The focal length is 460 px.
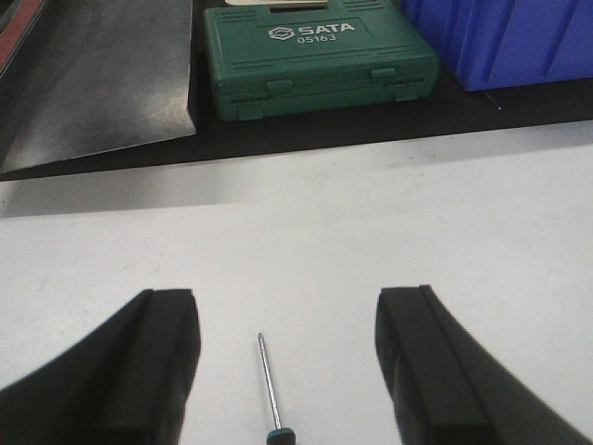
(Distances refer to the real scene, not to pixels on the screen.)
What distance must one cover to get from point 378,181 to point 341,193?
6.0 centimetres

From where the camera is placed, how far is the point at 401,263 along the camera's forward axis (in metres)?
0.546

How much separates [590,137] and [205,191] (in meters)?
0.597

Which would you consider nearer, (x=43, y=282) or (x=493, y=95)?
(x=43, y=282)

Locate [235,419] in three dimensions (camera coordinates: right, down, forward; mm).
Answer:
(-45, 198, 419)

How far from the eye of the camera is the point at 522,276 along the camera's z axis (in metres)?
0.530

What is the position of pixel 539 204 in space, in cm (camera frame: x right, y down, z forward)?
(33.8, 0.4, 61.4)

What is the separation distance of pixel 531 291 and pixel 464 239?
9.4cm

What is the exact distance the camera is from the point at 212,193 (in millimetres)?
641

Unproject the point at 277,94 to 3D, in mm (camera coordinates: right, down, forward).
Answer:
(-12, -158, 673)

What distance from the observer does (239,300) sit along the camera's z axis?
1.680ft

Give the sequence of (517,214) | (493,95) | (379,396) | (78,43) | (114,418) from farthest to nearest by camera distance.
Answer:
1. (78,43)
2. (493,95)
3. (517,214)
4. (379,396)
5. (114,418)

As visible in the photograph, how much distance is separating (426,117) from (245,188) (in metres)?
0.315

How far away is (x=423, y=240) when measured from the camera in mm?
572

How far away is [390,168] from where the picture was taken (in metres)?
0.673

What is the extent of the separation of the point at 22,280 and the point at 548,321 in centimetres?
58.7

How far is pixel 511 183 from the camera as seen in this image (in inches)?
25.35

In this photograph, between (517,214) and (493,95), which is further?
(493,95)

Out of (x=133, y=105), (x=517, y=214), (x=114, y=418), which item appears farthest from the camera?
(x=133, y=105)

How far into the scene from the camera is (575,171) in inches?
25.90

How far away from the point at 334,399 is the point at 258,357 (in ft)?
0.278

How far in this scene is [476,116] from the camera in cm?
73.2

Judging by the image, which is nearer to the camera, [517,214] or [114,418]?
[114,418]
